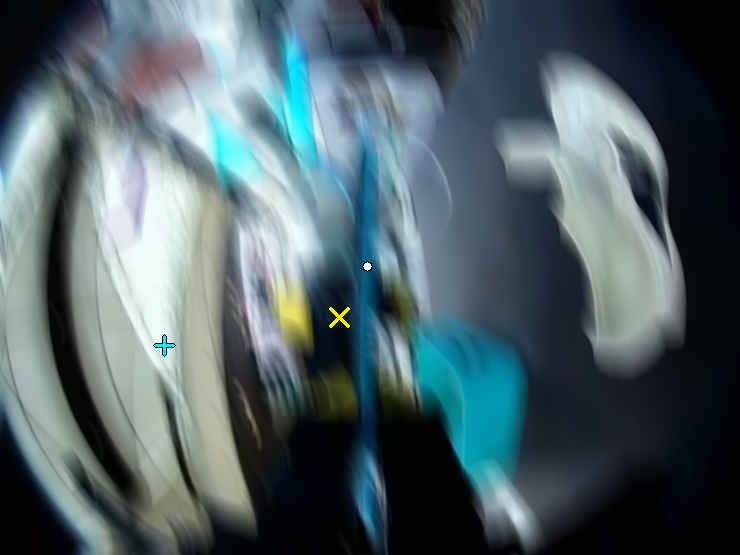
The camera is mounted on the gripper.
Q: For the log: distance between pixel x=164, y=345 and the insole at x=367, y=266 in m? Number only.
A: 5.96
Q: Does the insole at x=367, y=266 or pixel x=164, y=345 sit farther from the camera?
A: pixel x=164, y=345
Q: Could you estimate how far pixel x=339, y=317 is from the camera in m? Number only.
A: 0.21
